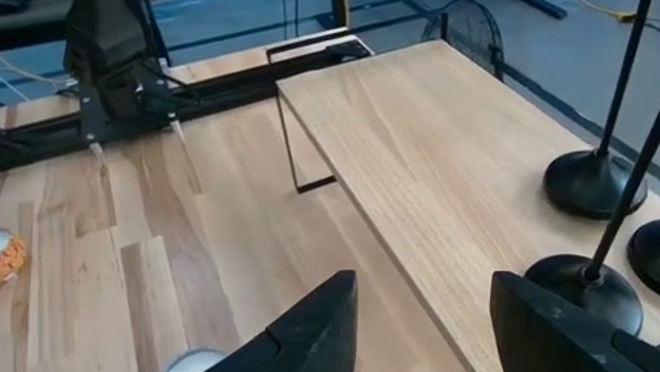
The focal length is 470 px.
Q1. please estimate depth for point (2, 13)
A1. 928mm.

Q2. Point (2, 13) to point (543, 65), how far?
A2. 2373mm.

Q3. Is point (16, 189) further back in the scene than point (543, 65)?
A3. No.

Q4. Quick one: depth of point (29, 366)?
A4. 447mm.

